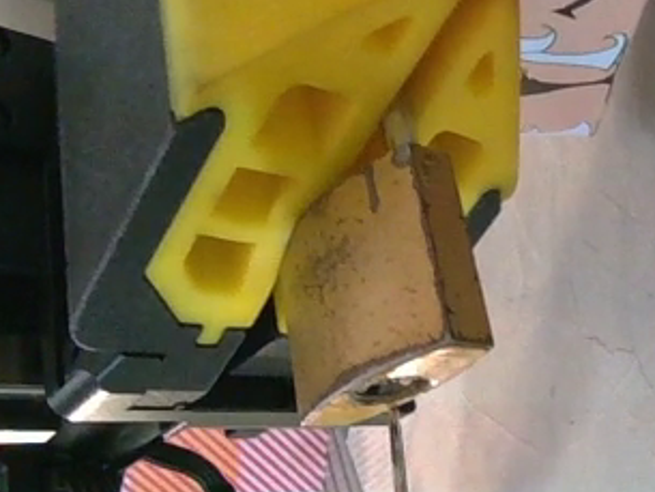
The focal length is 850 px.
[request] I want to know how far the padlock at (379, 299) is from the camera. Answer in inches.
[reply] 4 inches
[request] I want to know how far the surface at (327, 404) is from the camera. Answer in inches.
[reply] 4 inches
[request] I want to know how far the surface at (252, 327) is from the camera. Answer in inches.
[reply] 5 inches
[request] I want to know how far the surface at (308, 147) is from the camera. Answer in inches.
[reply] 4 inches
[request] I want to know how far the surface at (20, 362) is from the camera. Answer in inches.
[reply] 5 inches
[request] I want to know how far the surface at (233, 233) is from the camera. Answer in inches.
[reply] 4 inches
